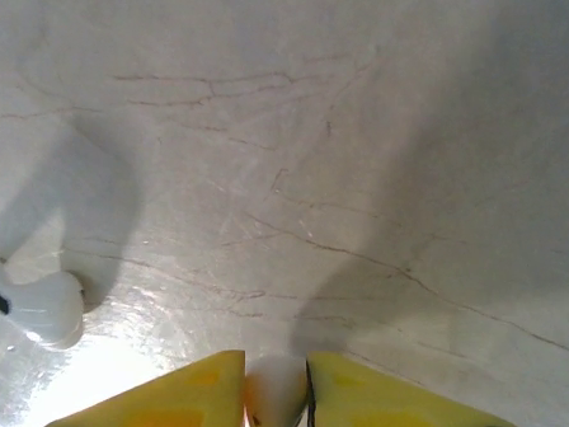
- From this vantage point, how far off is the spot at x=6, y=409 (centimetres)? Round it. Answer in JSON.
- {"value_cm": 18}
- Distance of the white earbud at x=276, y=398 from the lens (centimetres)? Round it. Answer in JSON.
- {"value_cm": 9}
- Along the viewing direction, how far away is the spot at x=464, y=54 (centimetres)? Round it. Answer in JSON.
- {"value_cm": 6}
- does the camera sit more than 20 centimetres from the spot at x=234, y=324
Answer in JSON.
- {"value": false}
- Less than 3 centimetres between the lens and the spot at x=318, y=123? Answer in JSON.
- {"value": false}
